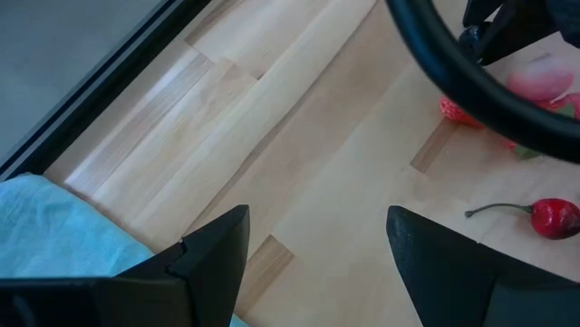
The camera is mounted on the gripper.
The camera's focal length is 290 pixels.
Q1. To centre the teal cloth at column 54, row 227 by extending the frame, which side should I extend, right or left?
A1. Left

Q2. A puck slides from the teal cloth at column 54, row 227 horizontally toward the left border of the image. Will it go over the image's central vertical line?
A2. No

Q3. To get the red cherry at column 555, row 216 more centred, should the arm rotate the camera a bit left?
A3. No

